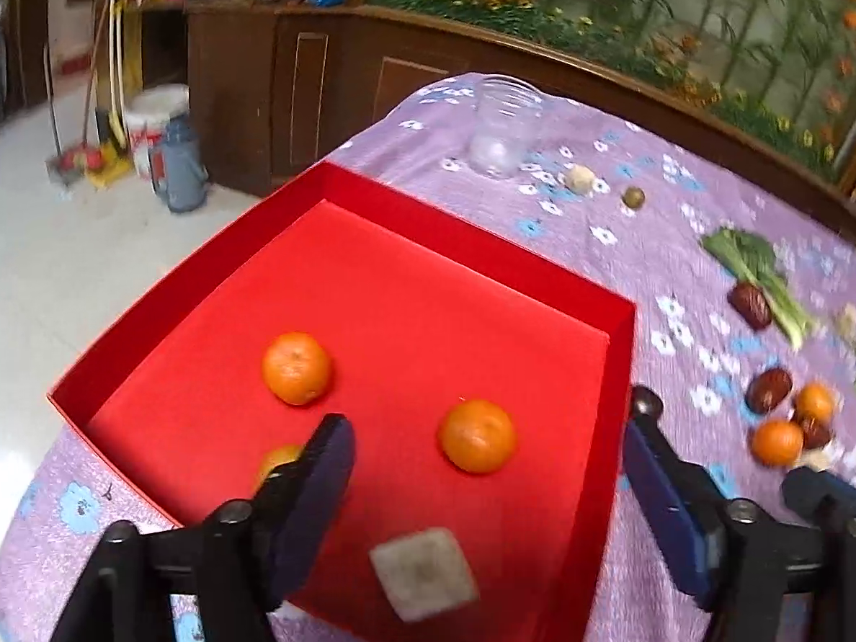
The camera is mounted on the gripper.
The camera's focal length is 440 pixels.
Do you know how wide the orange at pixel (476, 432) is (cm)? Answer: 3.5
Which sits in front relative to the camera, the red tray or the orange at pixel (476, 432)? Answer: orange
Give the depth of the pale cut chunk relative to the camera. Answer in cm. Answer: 13.0
